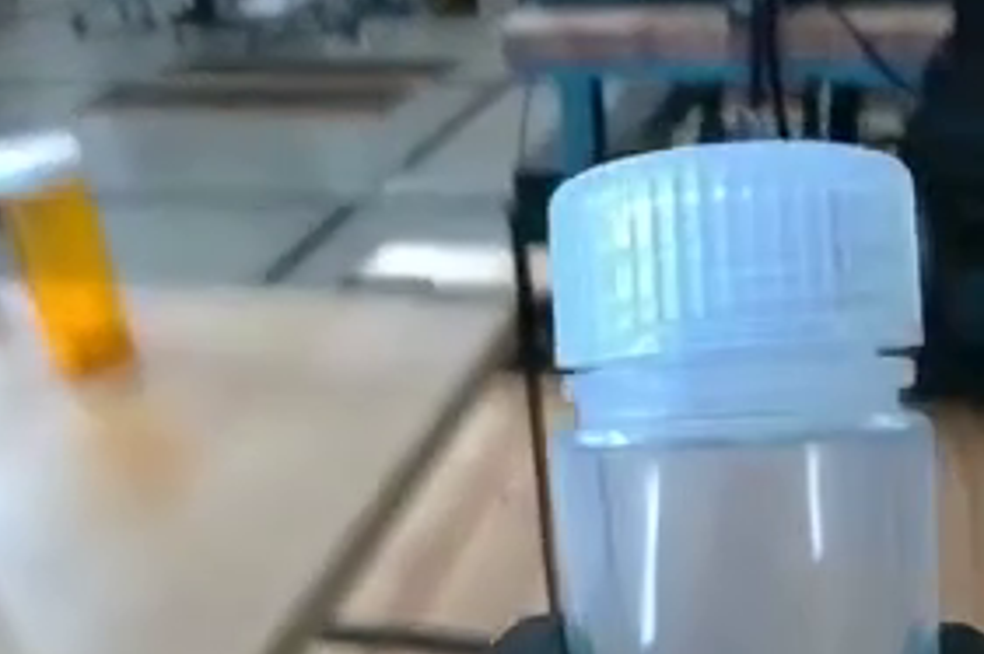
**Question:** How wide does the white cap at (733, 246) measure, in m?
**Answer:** My estimate is 0.016 m.

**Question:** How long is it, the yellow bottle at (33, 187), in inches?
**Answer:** 2.6 in or so.

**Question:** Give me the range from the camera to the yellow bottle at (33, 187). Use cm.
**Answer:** 29.9 cm, roughly.

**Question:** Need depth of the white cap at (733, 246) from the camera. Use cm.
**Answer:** About 9.1 cm.

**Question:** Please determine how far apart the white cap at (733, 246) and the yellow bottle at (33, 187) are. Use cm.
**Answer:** approx 27.8 cm

